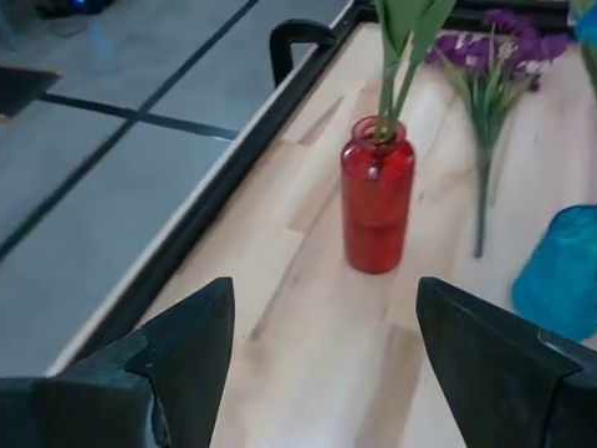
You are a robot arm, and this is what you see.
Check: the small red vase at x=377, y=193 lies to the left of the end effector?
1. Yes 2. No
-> 2
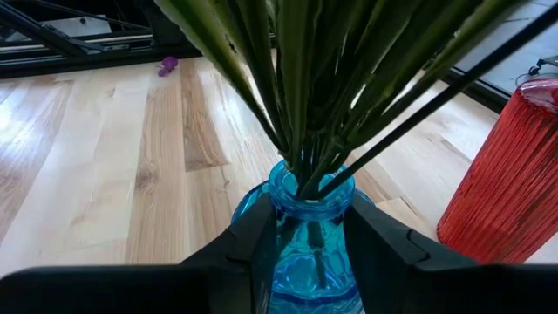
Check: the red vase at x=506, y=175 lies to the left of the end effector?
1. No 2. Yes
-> 1
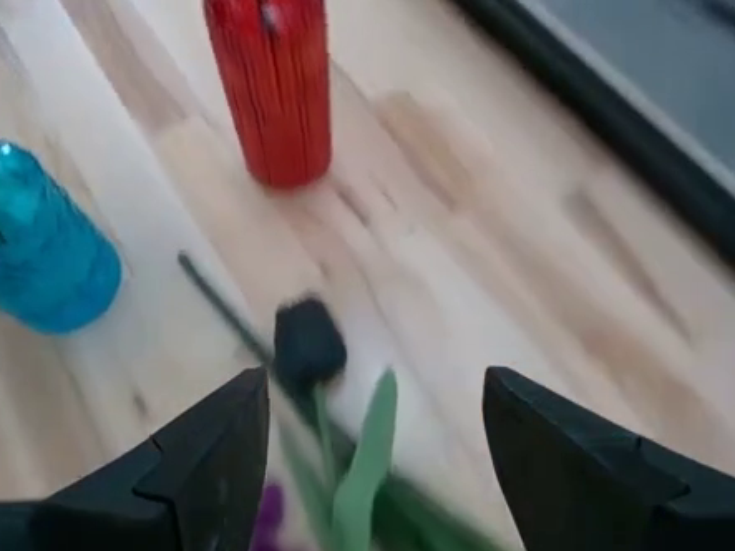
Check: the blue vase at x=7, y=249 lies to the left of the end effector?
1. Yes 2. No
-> 1
